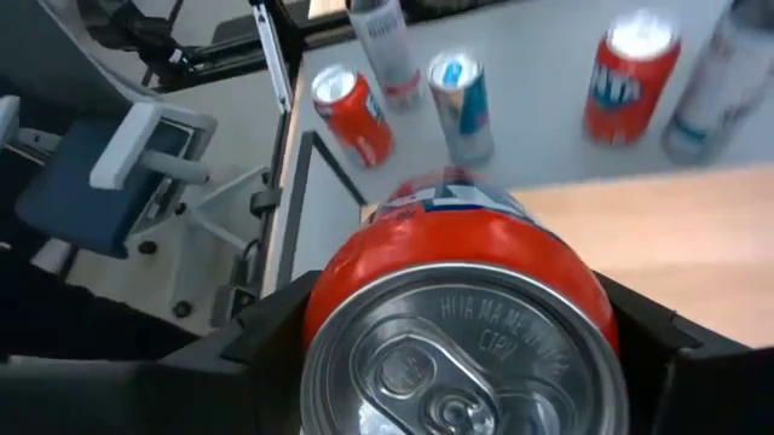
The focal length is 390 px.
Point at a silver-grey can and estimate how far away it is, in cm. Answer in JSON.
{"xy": [455, 71], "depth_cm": 36.5}
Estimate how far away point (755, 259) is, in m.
0.31
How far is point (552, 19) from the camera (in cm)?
51.7
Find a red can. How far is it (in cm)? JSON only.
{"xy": [345, 103], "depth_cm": 41.5}
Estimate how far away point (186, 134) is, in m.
1.19
